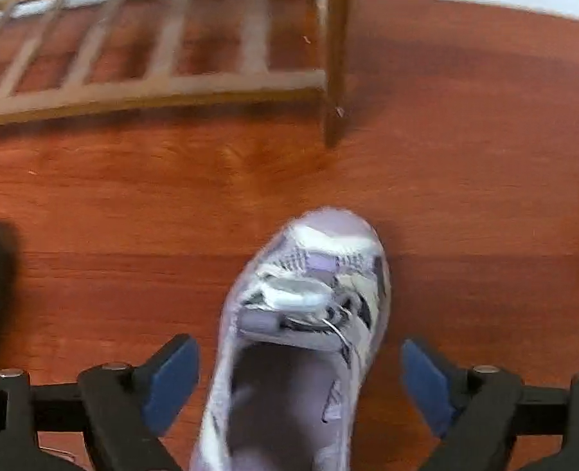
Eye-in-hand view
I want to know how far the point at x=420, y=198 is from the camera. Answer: Around 33.1 cm.
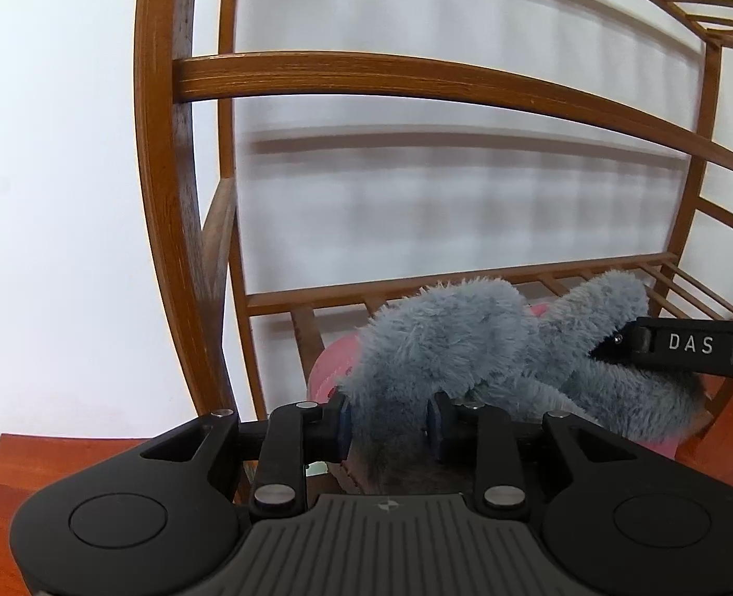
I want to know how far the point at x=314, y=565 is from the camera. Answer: Around 4.6 cm.
